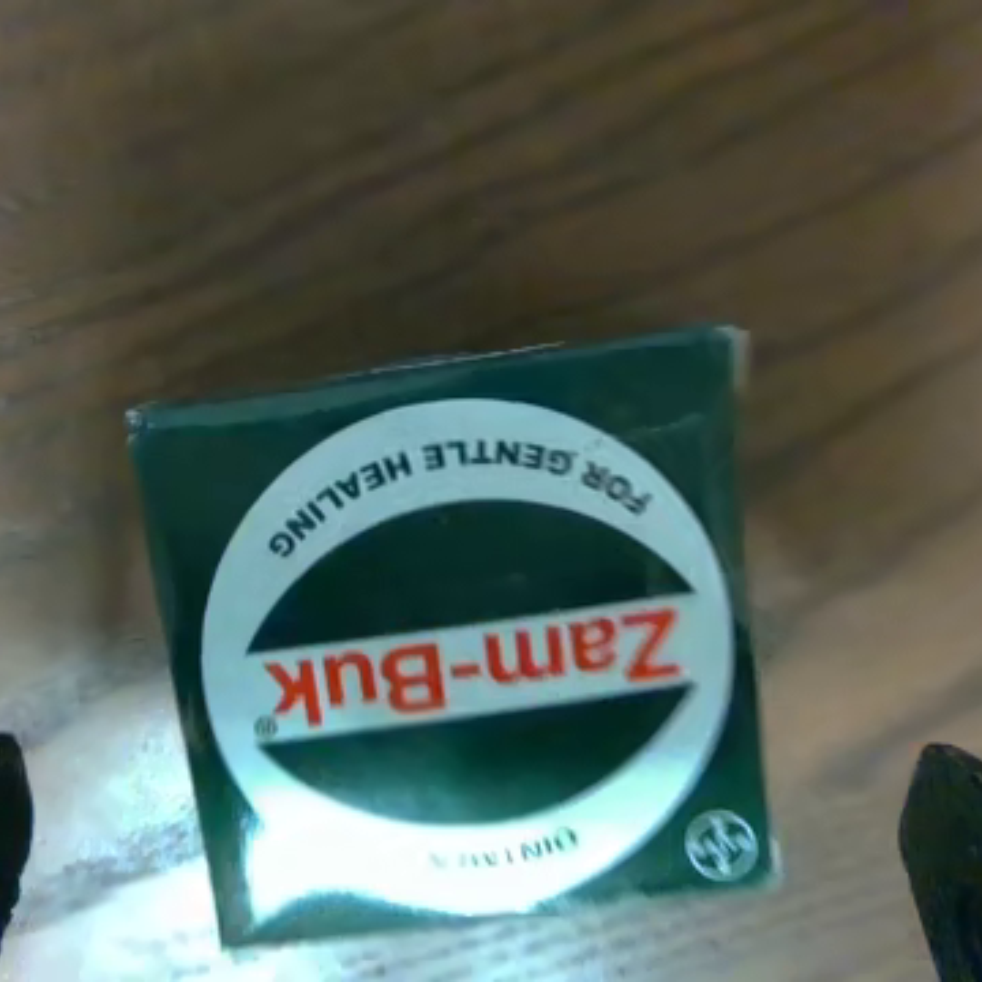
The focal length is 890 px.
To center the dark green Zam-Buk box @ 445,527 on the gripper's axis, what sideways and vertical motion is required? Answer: 0.2 centimeters left, 3.0 centimeters up
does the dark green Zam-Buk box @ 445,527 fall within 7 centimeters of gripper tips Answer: Yes
